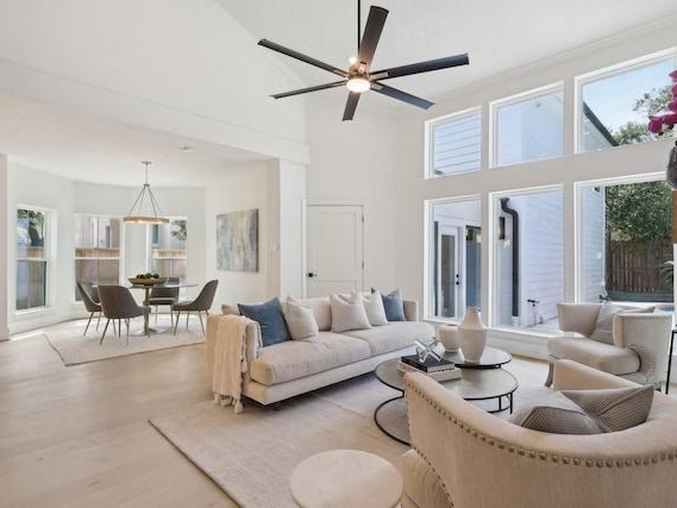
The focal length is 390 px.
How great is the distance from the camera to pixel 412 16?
14.2ft

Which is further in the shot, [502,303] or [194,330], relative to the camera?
[194,330]

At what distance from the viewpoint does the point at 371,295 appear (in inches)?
186

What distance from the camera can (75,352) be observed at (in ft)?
16.5

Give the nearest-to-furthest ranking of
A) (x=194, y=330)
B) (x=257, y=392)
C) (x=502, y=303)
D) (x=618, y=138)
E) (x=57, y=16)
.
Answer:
(x=257, y=392) < (x=57, y=16) < (x=618, y=138) < (x=502, y=303) < (x=194, y=330)

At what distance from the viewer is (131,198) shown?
325 inches

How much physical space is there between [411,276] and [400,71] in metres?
3.83

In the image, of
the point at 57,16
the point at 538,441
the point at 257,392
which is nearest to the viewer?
the point at 538,441

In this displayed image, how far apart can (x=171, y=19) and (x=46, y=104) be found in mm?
1754

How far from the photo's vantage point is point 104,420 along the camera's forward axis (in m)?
3.08

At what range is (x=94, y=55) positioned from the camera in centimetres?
400

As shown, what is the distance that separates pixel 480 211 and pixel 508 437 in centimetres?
497

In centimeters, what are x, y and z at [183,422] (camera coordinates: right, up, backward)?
(-119, -130, -301)

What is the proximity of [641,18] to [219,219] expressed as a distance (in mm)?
6714

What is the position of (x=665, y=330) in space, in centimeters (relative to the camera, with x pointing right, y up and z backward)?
(279, -65, -333)

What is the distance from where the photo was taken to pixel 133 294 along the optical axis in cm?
798

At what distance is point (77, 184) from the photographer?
7665mm

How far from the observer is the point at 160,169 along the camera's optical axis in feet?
21.4

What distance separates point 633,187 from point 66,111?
6126 mm

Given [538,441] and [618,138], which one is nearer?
[538,441]

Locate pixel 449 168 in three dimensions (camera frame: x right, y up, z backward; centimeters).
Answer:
(172, 133, -606)

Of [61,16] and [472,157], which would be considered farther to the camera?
[472,157]

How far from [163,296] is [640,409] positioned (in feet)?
23.6
